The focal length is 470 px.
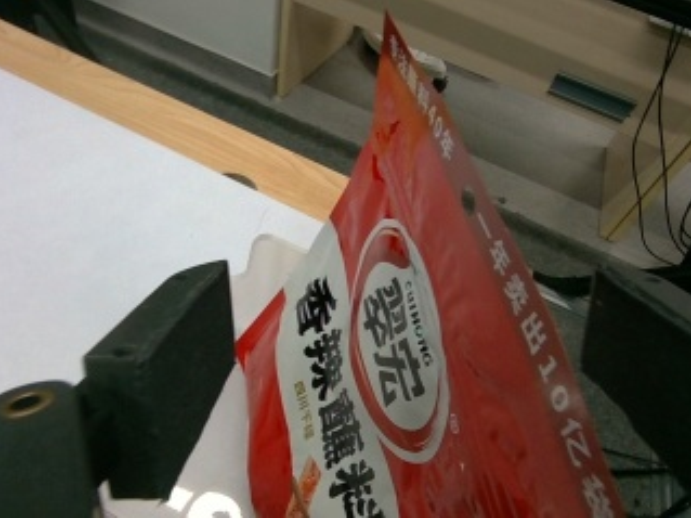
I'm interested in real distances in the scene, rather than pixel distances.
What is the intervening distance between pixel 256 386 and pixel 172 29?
5.457ft

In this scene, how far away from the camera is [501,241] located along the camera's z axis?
0.325 ft

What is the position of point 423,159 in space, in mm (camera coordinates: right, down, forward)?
(23, -29, 137)

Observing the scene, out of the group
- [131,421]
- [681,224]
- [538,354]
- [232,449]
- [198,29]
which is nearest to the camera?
[131,421]

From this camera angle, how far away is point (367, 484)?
168mm

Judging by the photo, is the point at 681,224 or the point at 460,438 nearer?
the point at 460,438

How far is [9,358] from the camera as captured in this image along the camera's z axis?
28.1 centimetres

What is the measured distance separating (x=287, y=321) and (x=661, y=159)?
131.7 centimetres

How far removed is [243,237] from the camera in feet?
1.216

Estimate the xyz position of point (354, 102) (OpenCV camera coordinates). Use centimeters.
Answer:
(3.2, -55.4, 167.0)

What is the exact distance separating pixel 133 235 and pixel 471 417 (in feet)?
1.012

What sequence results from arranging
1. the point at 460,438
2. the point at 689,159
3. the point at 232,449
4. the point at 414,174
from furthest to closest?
1. the point at 689,159
2. the point at 232,449
3. the point at 414,174
4. the point at 460,438

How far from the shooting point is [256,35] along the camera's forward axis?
1473 mm

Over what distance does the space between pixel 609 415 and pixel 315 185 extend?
1.025 metres

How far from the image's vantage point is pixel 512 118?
178.2 centimetres

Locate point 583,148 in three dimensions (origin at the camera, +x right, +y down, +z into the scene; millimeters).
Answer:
(903, -419, 1736)

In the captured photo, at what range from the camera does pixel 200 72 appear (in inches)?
64.35

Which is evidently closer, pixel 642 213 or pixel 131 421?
pixel 131 421

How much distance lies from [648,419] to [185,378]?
0.078 m

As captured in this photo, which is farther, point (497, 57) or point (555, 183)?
point (555, 183)

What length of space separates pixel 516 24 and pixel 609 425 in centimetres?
100.7

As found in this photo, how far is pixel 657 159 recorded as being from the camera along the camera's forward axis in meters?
1.204

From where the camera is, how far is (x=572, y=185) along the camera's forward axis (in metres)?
1.567
